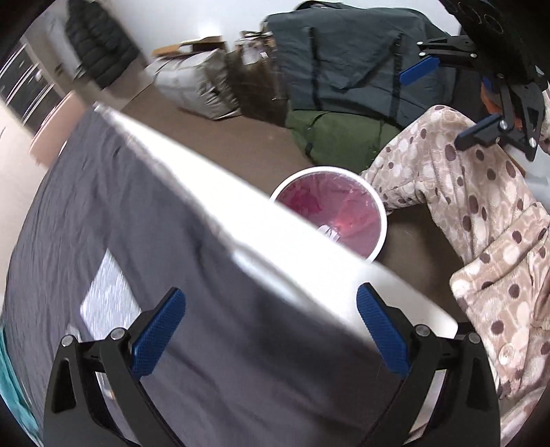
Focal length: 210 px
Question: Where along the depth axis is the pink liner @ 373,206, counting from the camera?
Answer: Its depth is about 42.7 cm.

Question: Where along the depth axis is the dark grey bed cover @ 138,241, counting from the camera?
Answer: Its depth is about 22.3 cm.

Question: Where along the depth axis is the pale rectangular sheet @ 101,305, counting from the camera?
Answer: Its depth is about 21.6 cm.

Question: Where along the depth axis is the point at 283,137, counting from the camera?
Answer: Its depth is about 89.5 cm.

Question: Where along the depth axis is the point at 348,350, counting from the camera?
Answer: Its depth is about 14.5 cm.

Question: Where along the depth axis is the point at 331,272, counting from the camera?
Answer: Its depth is about 19.5 cm.

